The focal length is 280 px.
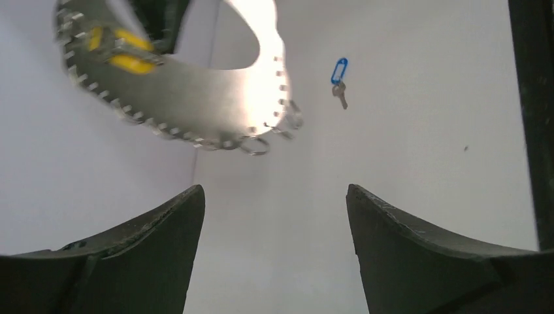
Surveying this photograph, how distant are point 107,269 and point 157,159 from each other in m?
0.712

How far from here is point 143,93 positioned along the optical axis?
18.9 cm

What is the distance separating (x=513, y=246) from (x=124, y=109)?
0.382 meters

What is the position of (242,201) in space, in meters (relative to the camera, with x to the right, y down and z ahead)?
(-0.079, 0.094, 0.611)

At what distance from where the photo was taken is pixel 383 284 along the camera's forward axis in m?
0.099

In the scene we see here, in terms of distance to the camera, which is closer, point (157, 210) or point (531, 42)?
point (157, 210)

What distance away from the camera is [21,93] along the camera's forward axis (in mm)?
544

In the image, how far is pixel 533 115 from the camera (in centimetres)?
29.8

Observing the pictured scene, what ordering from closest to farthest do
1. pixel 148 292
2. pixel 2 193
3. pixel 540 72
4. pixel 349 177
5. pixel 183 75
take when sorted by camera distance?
pixel 148 292, pixel 183 75, pixel 540 72, pixel 349 177, pixel 2 193

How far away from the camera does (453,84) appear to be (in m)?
0.361

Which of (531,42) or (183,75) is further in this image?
(531,42)

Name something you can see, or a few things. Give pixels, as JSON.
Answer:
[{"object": "flat silvery keyring", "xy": [189, 98]}]

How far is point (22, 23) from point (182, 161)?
43.0 centimetres

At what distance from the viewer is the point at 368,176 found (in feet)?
1.361

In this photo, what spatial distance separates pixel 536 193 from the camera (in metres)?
0.285

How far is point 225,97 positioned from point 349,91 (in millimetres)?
332

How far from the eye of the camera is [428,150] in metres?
0.364

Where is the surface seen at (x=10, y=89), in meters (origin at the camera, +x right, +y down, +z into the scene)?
(-0.514, -0.131, 0.533)
